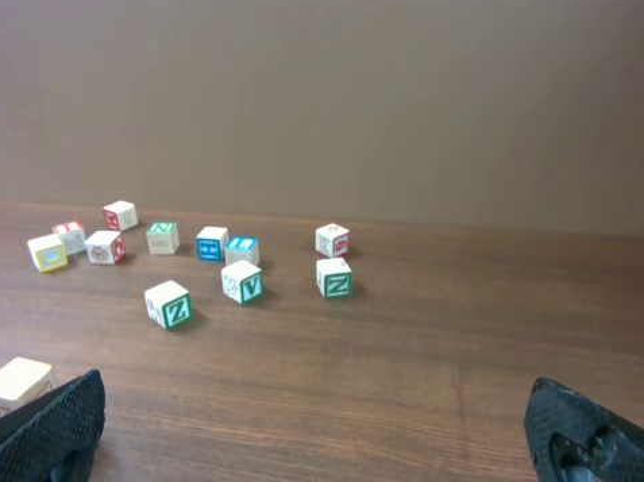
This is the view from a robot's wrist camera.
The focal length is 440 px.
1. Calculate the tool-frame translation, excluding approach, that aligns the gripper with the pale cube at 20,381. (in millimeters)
187 mm left, then 125 mm down.
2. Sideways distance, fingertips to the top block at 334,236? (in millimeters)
19 mm right.
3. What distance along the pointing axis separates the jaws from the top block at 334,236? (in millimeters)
~406 mm.
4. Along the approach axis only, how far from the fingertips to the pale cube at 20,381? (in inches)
~5.5 in.
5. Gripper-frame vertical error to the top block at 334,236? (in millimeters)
145 mm down.
